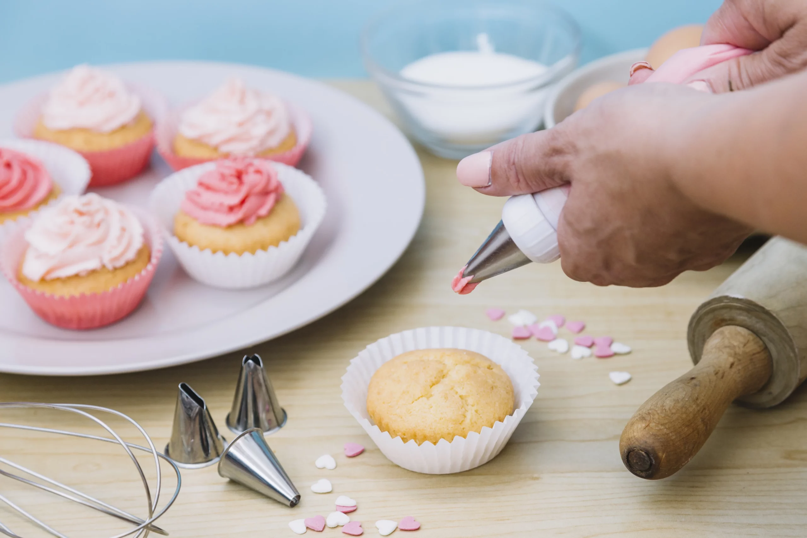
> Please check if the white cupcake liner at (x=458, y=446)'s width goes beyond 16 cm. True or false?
False.
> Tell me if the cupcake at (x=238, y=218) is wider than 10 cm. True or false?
False.
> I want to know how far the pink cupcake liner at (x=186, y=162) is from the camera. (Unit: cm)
53.7 cm.
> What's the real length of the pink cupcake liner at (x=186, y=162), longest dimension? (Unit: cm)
7.2 cm.
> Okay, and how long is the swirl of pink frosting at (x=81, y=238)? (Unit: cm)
4.6 cm.
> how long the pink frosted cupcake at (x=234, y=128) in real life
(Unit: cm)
7.0 cm.
